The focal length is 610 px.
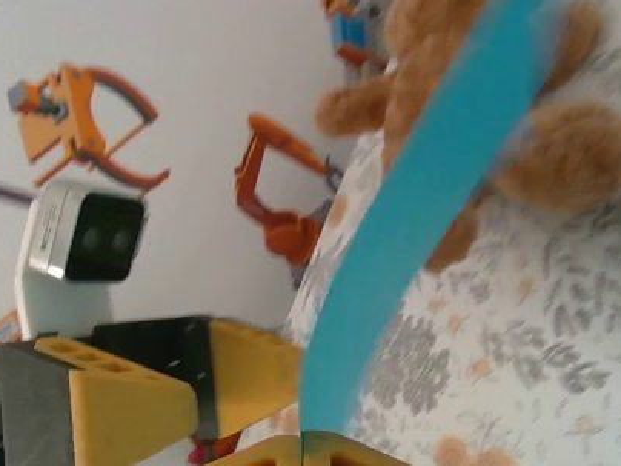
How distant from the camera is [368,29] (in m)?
0.763

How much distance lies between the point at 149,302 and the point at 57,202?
481 millimetres

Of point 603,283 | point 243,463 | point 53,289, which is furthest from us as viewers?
point 603,283

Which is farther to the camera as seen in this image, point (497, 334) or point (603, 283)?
point (497, 334)

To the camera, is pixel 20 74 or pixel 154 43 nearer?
pixel 20 74

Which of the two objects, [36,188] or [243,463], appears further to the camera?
[36,188]

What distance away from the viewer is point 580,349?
1.178ft

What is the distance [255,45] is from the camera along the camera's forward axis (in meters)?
0.714

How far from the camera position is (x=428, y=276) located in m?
0.507

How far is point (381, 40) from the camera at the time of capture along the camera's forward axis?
77.3cm

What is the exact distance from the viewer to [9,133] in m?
0.636

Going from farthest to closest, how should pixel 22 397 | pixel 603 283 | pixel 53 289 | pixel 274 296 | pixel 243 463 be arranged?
pixel 274 296 → pixel 603 283 → pixel 53 289 → pixel 22 397 → pixel 243 463

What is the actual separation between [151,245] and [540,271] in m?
0.462

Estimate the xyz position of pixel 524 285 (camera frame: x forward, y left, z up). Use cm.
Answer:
(41.3, -14.6, -3.6)

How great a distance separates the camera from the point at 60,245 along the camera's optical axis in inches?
10.25

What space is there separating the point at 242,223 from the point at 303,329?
6.41 inches

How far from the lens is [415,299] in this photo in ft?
1.680

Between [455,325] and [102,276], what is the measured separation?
28.0 centimetres

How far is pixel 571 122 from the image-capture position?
0.330 m

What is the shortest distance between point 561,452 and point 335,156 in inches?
19.75

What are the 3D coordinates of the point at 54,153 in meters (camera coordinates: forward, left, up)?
(0.657, 0.280, 0.087)

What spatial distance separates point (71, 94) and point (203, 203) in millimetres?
190

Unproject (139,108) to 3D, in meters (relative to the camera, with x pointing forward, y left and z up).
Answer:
(0.680, 0.193, 0.140)
